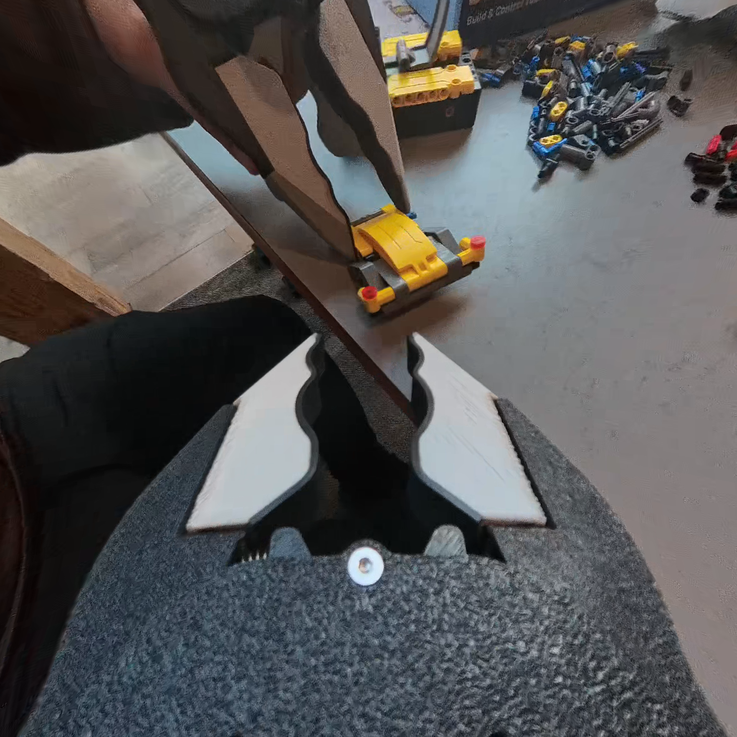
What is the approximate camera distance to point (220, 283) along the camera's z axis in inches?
42.00

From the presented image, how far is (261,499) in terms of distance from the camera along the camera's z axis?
6.6 cm

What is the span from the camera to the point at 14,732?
17.3cm

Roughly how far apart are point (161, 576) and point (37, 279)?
99.5 centimetres

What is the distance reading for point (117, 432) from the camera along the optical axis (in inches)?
11.32

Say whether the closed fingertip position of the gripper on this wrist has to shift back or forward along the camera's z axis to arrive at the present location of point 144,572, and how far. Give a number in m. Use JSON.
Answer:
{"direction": "back", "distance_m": 0.099}

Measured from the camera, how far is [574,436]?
151 millimetres

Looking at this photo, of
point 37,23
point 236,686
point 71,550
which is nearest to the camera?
point 236,686

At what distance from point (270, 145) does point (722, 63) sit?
359 millimetres

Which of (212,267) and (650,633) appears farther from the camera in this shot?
(212,267)

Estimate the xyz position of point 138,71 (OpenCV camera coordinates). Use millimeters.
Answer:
(-118, -152, 159)

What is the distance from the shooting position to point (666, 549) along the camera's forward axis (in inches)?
5.15

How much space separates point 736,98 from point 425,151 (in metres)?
0.227

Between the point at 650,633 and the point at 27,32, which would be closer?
the point at 650,633

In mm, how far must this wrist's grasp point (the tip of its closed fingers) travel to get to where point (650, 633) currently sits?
126

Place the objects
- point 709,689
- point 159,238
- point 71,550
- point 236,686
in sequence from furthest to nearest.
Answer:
point 159,238 > point 71,550 > point 709,689 > point 236,686

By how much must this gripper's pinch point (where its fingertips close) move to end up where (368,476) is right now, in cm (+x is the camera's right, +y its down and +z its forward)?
(0.1, 10.3, 10.1)

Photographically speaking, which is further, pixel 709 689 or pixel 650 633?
pixel 709 689

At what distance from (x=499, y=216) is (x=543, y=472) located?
0.187 metres

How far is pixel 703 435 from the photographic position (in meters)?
0.146

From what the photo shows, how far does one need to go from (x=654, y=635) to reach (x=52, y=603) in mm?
315

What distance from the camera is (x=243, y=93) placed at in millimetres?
134

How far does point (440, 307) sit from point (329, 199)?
85 millimetres

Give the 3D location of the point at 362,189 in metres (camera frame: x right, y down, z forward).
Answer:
(-0.004, -0.130, 0.225)

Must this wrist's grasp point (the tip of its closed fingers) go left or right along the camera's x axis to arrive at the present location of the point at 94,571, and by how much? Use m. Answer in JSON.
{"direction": "left", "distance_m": 0.048}

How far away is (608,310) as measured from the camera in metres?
0.173

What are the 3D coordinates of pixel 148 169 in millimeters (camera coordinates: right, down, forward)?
(-952, -860, 1339)
